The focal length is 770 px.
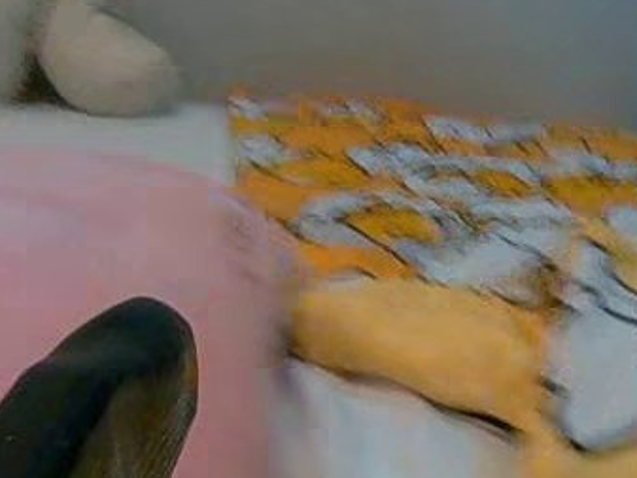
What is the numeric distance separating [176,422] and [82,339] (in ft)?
0.057

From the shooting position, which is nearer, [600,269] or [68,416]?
[68,416]

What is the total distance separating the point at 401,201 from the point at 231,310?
512 mm

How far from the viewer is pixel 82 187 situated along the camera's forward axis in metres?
0.393

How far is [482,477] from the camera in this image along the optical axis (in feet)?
1.281

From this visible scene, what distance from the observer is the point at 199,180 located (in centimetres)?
46.0

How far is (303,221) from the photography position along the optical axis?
2.451 feet

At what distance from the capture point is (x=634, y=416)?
0.378 m

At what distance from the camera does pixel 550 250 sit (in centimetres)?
71.9

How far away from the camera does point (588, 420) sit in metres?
0.378

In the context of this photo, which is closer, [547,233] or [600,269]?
[600,269]

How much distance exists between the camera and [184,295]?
329mm

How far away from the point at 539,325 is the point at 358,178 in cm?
44.8

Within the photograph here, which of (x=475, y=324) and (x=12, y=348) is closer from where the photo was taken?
(x=12, y=348)

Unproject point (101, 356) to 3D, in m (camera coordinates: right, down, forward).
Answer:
(-0.023, 0.012, 0.082)

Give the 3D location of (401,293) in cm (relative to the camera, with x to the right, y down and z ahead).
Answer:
(5.8, 3.9, 53.8)

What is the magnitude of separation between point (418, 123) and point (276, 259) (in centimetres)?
86.9
